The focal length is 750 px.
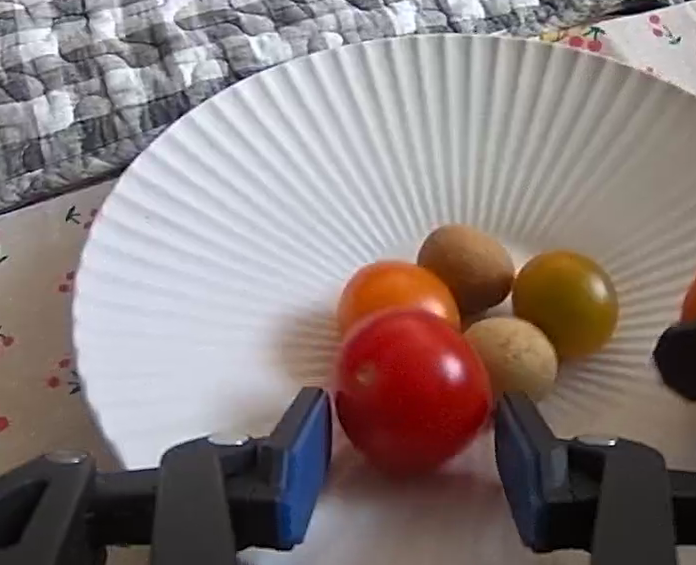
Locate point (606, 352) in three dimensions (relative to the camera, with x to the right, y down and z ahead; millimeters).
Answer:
(74, 21, 206)

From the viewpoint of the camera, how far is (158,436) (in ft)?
0.53

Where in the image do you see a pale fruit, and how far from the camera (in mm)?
[514,355], 185 mm

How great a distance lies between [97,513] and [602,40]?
29.6 cm

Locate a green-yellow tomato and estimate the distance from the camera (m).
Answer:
[564,302], 0.196 m

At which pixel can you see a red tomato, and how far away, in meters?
(412, 405), 0.158 meters

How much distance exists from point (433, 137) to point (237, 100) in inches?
2.75

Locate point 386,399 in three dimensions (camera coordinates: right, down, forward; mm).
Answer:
(8, 25, 159)

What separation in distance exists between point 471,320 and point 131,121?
15.7cm

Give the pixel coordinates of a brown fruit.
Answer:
(464, 267)

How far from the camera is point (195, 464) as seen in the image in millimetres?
99

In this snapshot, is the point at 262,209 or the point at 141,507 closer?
the point at 141,507

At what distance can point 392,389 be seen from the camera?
15.9 centimetres

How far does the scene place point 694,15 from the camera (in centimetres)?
32.0

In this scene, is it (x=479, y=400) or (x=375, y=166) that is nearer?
(x=479, y=400)

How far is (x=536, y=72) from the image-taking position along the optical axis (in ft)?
0.85

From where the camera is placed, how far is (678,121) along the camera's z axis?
0.773ft

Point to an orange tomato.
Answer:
(397, 295)

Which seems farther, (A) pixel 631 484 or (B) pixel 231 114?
(B) pixel 231 114

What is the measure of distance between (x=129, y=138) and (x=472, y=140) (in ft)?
0.43

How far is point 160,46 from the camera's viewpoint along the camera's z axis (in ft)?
0.95

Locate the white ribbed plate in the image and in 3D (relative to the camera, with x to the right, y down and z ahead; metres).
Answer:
(322, 160), at (-0.009, -0.041, 0.249)

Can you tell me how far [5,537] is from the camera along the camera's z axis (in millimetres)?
82
